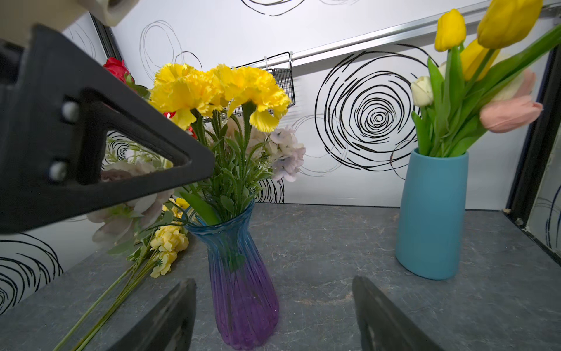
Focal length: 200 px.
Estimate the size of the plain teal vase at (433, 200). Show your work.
Actual size ≈ 20.7 cm
Endpoints: (425, 277), (438, 157)
Size in the image = sqrt((438 - 425)^2 + (277 - 157)^2) = 121 px
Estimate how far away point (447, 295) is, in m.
0.329
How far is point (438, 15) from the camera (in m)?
0.409
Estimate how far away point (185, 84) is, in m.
0.167
